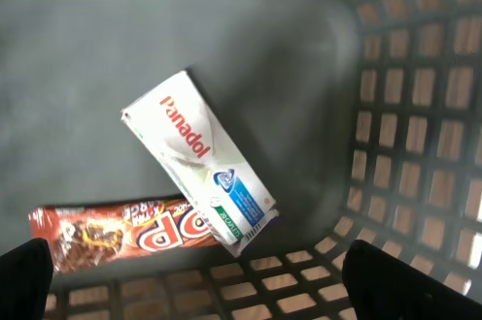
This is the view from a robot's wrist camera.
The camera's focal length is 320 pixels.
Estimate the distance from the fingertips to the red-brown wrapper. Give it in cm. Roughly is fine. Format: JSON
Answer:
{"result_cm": 16}
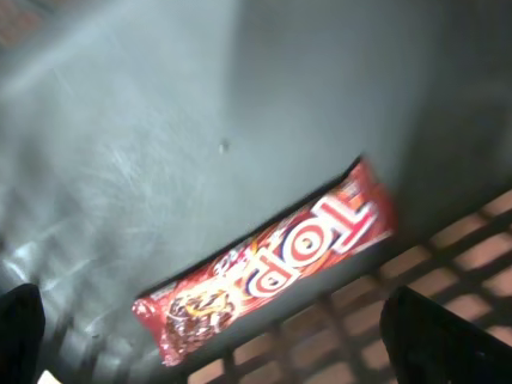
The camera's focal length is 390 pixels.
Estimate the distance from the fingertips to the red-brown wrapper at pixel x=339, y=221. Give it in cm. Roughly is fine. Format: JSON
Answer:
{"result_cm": 16}
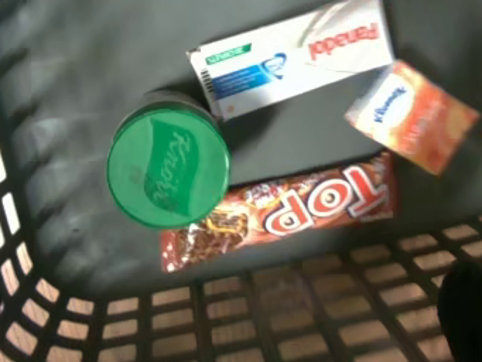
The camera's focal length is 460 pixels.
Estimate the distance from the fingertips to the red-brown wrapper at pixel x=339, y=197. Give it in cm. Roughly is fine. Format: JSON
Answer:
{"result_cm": 24}
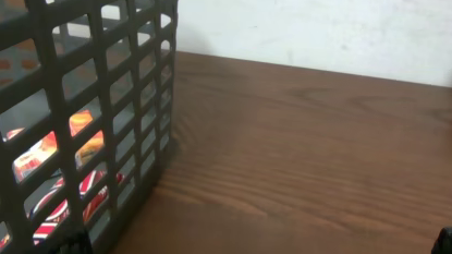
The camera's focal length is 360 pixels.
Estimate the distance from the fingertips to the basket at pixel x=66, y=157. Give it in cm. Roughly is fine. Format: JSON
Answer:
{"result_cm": 13}
